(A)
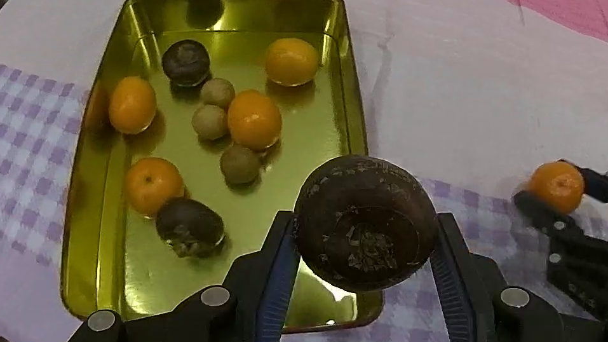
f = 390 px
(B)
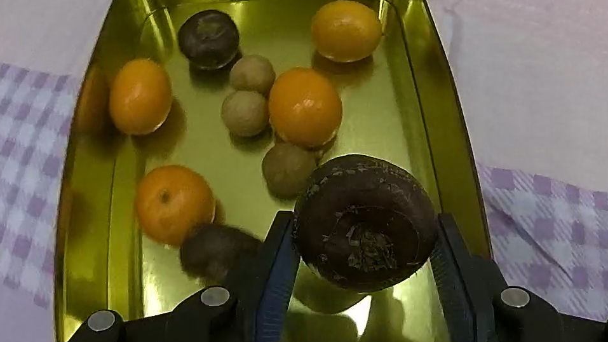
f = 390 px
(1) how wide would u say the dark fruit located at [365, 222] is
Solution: 4.0 cm
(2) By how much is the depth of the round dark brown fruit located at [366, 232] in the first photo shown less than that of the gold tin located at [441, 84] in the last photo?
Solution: 8.6 cm
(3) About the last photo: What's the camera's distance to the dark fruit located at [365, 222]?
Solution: 10.0 cm
